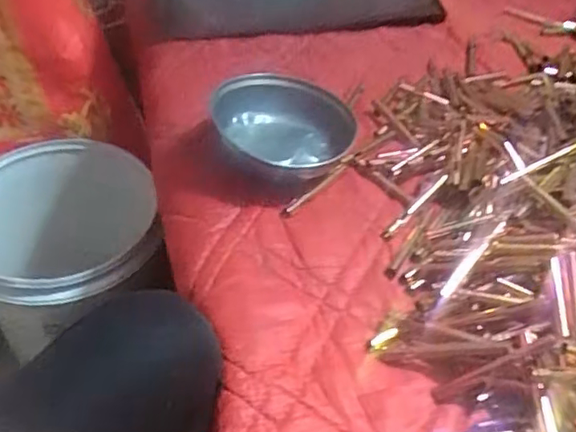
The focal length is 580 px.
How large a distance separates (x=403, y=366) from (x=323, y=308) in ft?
0.25

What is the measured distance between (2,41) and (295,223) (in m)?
0.54

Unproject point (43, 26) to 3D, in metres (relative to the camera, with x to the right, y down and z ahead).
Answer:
(-0.393, -0.306, 0.918)

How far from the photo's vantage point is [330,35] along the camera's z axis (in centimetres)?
75.4

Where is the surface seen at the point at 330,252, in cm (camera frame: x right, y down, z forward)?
(3.6, 3.1, 49.7)

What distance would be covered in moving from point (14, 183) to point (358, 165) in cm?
57.8

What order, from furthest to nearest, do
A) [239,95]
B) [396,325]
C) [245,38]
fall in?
[245,38], [239,95], [396,325]

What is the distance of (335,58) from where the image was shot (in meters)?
0.76

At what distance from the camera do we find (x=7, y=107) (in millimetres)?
848

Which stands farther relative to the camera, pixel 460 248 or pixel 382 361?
pixel 460 248

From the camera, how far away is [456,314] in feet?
1.46

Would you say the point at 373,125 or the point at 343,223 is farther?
the point at 373,125

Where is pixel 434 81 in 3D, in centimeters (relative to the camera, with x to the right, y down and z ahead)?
(17.5, -16.1, 69.6)

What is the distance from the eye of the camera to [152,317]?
15.55 inches

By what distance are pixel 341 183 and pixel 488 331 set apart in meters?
0.20

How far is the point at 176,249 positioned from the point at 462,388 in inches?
9.87

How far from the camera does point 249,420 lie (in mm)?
388

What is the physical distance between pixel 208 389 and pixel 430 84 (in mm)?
458

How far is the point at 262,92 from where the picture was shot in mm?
598

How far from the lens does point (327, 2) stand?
0.70 m

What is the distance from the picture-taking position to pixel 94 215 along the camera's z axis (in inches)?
38.49

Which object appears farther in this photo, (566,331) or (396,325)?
(396,325)

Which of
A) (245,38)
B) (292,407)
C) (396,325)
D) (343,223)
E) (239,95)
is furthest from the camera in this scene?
(245,38)
